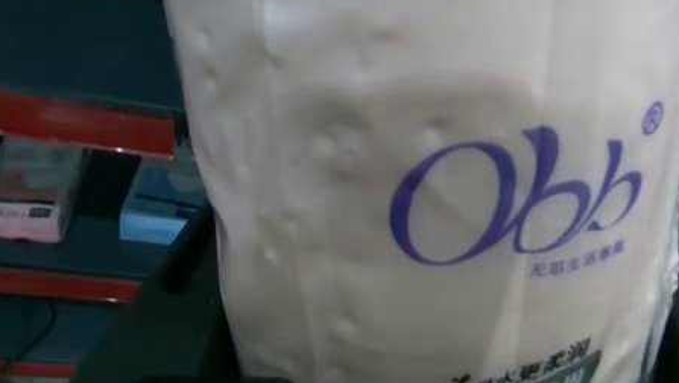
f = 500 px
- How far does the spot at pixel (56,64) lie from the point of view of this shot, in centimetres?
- I'd say 44.4 centimetres.
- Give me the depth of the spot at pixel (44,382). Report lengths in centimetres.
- The camera is 107.9 centimetres from the spot at pixel (44,382).
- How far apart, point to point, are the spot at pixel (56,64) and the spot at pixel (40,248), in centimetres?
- 42.4 centimetres or so.
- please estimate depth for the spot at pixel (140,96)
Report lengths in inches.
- Roughly 17.4 inches from the viewpoint.
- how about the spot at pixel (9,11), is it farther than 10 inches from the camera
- yes
